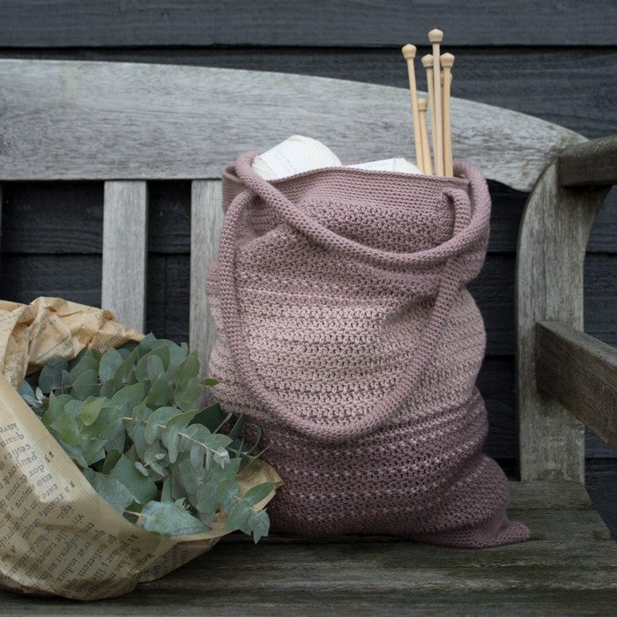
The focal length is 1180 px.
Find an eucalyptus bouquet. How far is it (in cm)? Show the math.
Pixel: (150, 437)
Edge pixels: (49, 360), (266, 529)
Apparent size = √((266 − 49)² + (529 − 360)²) = 275 px
Actual size ≈ 25.9 cm
Distance = focal length × actual size ÷ apparent size = 1180 × 25.9 ÷ 275 = 111.1 cm
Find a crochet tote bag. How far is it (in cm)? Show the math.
Pixel: (361, 348)
Edge pixels: (311, 171), (414, 538)
Apparent size = √((414 − 311)² + (538 − 171)²) = 381 px
Actual size ≈ 37.9 cm
Distance = focal length × actual size ÷ apparent size = 1180 × 37.9 ÷ 381 = 117.4 cm
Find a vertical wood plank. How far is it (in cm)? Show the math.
Pixel: (549, 302)
Edge pixels: (544, 479), (554, 162)
Apparent size = √((554 − 544)² + (479 − 162)²) = 317 px
Actual size ≈ 38.3 cm
Distance = focal length × actual size ÷ apparent size = 1180 × 38.3 ÷ 317 = 142.6 cm
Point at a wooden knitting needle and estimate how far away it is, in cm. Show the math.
Pixel: (437, 99)
Edge pixels: (435, 28), (439, 174)
Apparent size = √((439 − 435)² + (174 − 28)²) = 146 px
Actual size ≈ 15.5 cm
Distance = focal length × actual size ÷ apparent size = 1180 × 15.5 ÷ 146 = 125.3 cm
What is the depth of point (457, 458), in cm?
118.4
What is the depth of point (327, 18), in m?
1.505
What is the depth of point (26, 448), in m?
1.037
